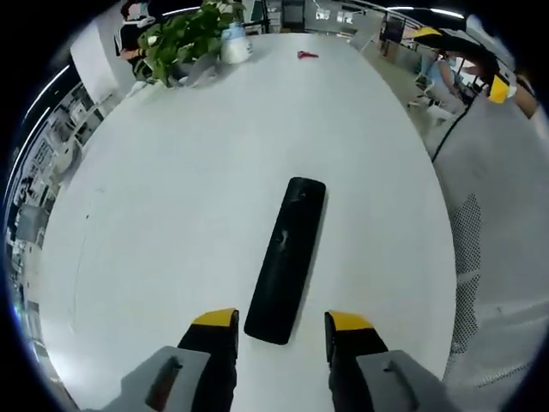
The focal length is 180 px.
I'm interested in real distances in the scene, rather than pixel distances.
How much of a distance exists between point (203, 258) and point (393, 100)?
465mm

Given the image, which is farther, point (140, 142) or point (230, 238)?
point (140, 142)

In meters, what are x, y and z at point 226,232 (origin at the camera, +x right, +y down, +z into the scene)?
(-0.057, 0.011, 0.175)

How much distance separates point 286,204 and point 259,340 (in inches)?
5.03

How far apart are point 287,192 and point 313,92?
253 mm

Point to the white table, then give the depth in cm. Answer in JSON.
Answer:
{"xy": [171, 189], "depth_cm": 20.0}

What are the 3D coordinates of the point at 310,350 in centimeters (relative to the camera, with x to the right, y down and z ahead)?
(2.3, 11.3, 12.9)

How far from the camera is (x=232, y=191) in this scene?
0.194 metres

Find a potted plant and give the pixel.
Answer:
(176, 39)

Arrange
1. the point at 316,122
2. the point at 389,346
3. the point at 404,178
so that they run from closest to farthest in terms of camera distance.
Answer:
the point at 389,346 → the point at 404,178 → the point at 316,122

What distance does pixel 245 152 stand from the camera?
217 millimetres

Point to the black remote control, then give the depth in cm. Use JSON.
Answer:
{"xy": [287, 260], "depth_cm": 14.9}

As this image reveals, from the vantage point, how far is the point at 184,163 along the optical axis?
0.711 ft

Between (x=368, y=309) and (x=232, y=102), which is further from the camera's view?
(x=232, y=102)

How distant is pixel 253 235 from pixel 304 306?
0.082 m

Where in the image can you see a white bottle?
[235, 47]

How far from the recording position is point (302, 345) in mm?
131

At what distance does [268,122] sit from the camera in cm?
24.2

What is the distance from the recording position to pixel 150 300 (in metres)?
0.145

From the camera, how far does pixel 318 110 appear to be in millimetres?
254

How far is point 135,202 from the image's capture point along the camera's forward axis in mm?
197
